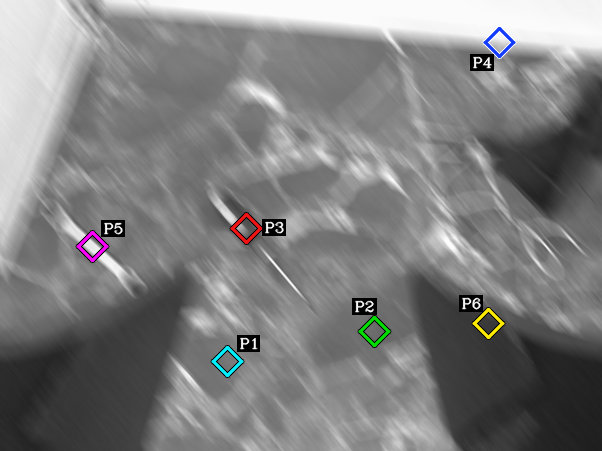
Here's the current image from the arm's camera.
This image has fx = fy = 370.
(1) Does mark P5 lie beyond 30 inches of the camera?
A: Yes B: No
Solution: B
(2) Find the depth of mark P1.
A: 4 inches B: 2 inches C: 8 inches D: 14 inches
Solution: D
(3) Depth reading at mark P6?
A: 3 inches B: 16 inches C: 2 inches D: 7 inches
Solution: A
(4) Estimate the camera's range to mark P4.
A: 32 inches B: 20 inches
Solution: B
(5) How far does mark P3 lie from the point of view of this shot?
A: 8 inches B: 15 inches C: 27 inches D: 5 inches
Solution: B
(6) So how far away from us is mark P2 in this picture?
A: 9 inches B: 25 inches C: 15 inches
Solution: C
